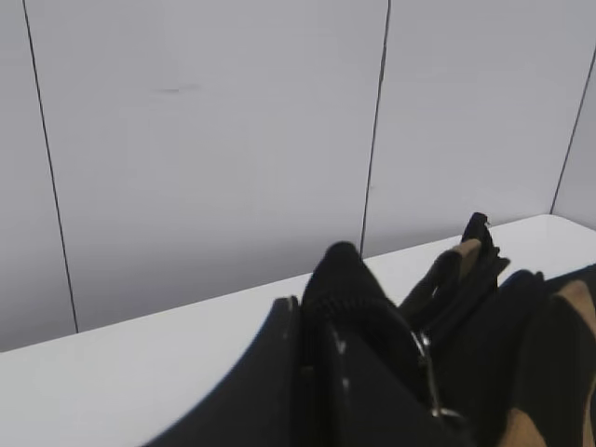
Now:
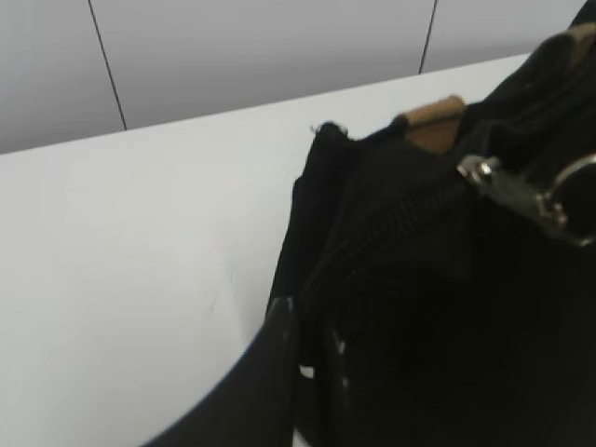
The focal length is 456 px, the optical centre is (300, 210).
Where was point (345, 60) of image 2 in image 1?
[291, 248]
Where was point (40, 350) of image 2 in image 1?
out of view
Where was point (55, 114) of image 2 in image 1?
[7, 312]
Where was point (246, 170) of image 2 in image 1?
[196, 362]
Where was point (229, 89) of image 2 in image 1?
[183, 279]
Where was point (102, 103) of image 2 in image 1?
[57, 299]
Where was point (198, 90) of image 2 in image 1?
[154, 282]
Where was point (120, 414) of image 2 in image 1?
out of view
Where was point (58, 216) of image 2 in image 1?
out of view
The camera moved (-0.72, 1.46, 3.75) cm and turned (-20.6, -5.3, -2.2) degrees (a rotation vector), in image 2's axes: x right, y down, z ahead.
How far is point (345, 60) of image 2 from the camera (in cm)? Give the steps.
Match in image 1: (291, 248)
Lens distortion: small
With the camera's turn undone = (291, 248) rotated by (20.6, 5.3, 2.2) degrees = (336, 81)
Shift in y = 81 - 60 = 21 px
Pixels from centre = 81 - 210 = -129 px
Depth = (focal length · move down - pixels from centre · move ahead) / shift = (456 · 1.46 - (-129) · 3.75) / 21 = (665.76 - (-483.75)) / 21 = 1149.51 / 21 = 54.7 cm
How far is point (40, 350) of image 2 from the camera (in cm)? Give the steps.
Match in image 1: out of view, so can't triangulate
Estimated depth ≈ 29.8 cm
